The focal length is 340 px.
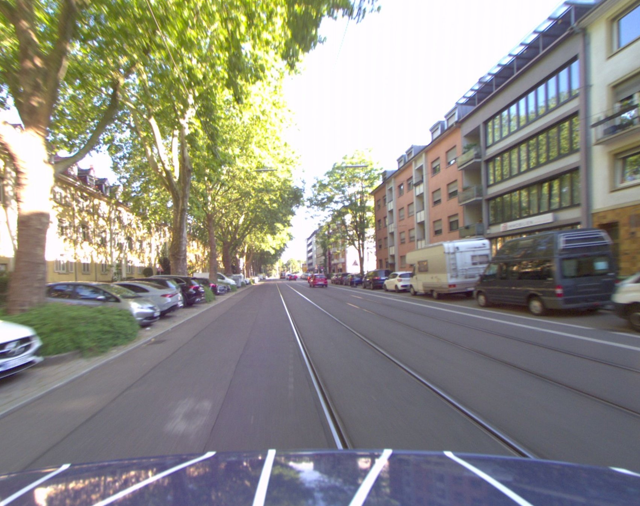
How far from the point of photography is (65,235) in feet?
88.0

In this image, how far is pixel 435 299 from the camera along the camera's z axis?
19.5 meters

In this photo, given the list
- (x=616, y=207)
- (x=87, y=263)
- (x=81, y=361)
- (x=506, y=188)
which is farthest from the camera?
(x=87, y=263)

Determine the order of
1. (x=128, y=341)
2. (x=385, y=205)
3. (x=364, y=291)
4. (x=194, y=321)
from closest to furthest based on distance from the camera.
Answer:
1. (x=128, y=341)
2. (x=194, y=321)
3. (x=364, y=291)
4. (x=385, y=205)

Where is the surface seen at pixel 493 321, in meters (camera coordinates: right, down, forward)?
(5.09, 2.13, 11.06)

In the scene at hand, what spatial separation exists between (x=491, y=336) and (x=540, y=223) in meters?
16.3

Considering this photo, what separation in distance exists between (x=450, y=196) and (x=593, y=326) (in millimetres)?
23894

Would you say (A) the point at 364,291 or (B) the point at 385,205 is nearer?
(A) the point at 364,291

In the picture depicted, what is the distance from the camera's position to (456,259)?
17.6m

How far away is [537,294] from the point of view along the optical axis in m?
12.2

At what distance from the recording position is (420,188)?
37.7 meters

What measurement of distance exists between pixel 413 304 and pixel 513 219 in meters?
12.0

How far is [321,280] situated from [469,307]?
21.5 metres

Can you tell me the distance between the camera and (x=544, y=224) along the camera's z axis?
21.9 metres

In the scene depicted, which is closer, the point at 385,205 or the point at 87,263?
the point at 87,263

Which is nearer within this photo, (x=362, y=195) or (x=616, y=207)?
(x=616, y=207)

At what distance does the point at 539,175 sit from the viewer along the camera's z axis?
22523 millimetres

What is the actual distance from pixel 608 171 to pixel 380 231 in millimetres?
33768

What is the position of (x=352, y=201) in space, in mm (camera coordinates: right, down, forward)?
(3692, -6569, 46166)

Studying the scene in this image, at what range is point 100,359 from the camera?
652 cm

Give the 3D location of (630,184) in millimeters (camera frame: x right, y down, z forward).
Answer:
(13375, -2869, 17491)

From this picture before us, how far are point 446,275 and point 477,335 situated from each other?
30.2 feet

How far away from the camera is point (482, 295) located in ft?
49.7
